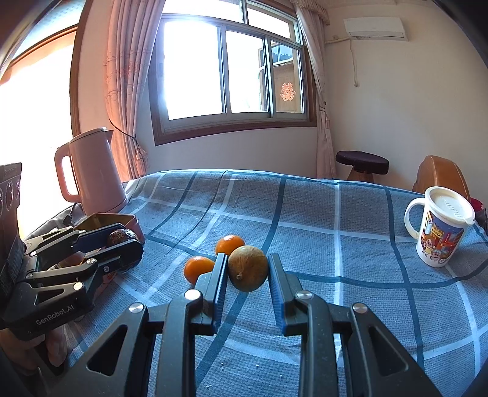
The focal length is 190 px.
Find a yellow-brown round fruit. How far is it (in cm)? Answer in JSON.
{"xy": [248, 262], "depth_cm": 10.6}
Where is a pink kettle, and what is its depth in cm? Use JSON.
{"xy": [100, 191], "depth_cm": 37.3}
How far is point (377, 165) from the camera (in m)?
1.461
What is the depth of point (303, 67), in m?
1.655
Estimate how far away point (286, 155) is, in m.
1.885
